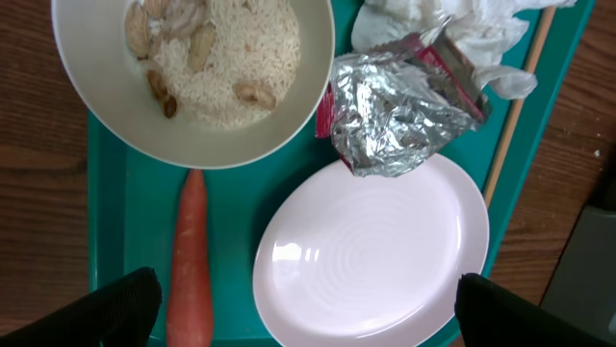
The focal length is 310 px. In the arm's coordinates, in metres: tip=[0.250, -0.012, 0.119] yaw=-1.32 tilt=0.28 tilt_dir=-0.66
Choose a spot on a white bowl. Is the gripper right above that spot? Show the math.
White bowl: at (89, 19)
Where the gripper would land: (267, 172)
Offset right in the picture ≈ -0.080 m
Offset up in the picture ≈ 0.086 m
Picture right, in the arm's axes = (cos(yaw), sin(yaw)) = (cos(-1.32), sin(-1.32)) = (0.248, -0.969)
Picture up, in the arm's axes = (-sin(yaw), cos(yaw)) = (0.969, 0.248)
Move = offset right * picture right + offset up * picture up = -0.080 * (0.248, -0.969) + 0.086 * (0.969, 0.248) = (0.063, 0.099) m
New position = tip + move = (0.250, -0.012) + (0.063, 0.099) = (0.313, 0.087) m
Distance to move = sqrt(0.063^2 + 0.099^2) = 0.117 m
Lined up (within 0.02 m)? 0.117 >= 0.02, so no
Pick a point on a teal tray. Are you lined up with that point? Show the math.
Teal tray: at (133, 182)
Where the gripper would land: (267, 172)
Offset right in the picture ≈ -0.083 m
Offset up in the picture ≈ -0.001 m
Picture right, in the arm's axes = (cos(yaw), sin(yaw)) = (cos(-1.32), sin(-1.32)) = (0.248, -0.969)
Picture up, in the arm's axes = (-sin(yaw), cos(yaw)) = (0.969, 0.248)
Move = offset right * picture right + offset up * picture up = -0.083 * (0.248, -0.969) + (-0.001) * (0.969, 0.248) = (-0.022, 0.080) m
New position = tip + move = (0.250, -0.012) + (-0.022, 0.080) = (0.228, 0.068) m
Distance to move = sqrt((-0.022)^2 + 0.080^2) = 0.083 m
Lined up (within 0.02 m)? 0.083 >= 0.02, so no
